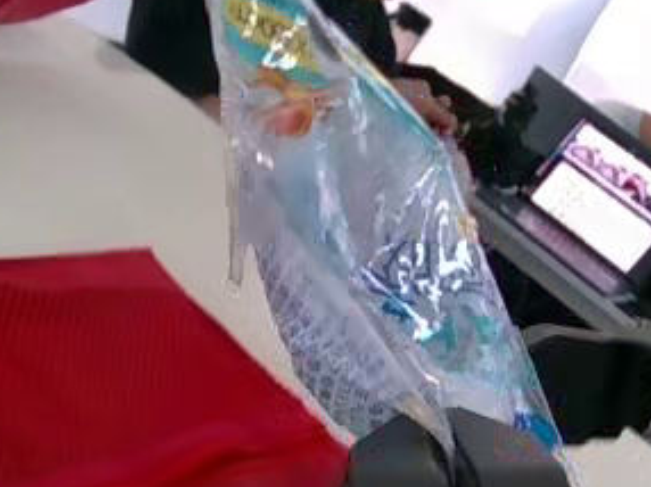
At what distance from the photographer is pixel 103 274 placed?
40.4 cm

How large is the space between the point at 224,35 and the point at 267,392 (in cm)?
26.2

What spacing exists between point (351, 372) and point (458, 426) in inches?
0.91

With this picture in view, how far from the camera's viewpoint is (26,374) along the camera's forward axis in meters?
0.30

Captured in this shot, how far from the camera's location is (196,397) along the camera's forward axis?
349mm

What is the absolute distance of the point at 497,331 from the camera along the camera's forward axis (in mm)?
125

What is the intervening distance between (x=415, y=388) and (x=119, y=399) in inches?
9.07

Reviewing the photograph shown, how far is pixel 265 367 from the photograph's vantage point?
0.41 meters

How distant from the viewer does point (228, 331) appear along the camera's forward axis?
0.43 m

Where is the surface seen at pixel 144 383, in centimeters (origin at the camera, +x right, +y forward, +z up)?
(-6.8, 33.7, -5.3)

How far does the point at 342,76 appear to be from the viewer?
142mm

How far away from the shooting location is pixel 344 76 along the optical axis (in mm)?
142

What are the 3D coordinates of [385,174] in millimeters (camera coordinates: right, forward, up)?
(9, 132, 10)

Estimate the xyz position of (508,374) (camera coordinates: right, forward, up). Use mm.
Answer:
(25, 121, -18)

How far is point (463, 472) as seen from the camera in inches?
3.17

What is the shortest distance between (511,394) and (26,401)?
20.9 cm
